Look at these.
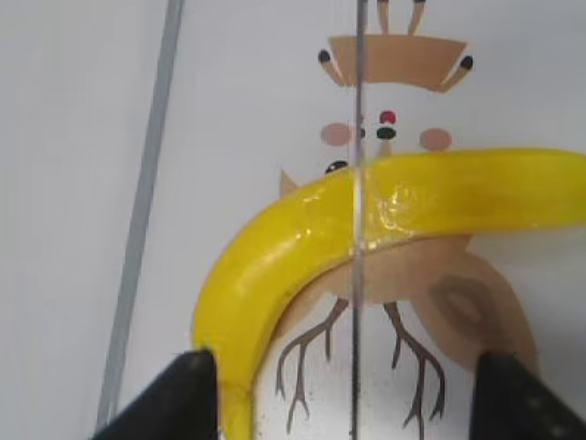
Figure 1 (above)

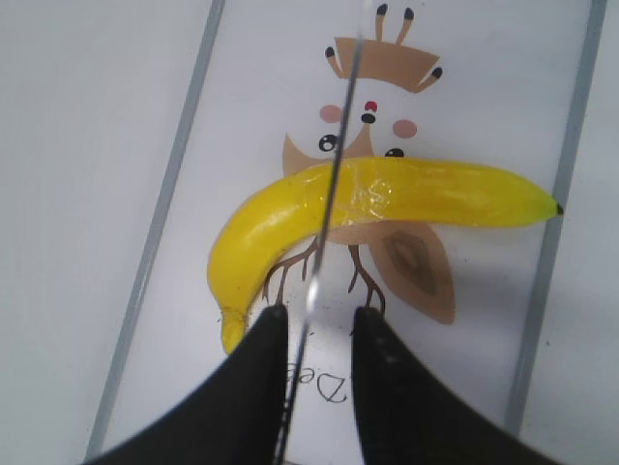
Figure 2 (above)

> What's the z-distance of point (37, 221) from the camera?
29.6 cm
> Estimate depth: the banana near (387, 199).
24.2 cm
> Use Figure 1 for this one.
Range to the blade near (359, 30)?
32.4 cm
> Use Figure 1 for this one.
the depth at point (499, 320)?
28.7 cm
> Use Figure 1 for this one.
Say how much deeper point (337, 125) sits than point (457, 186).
4.9 cm
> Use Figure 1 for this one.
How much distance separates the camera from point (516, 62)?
30.6 cm
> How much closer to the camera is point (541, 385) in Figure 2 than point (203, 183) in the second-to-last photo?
7.0 cm
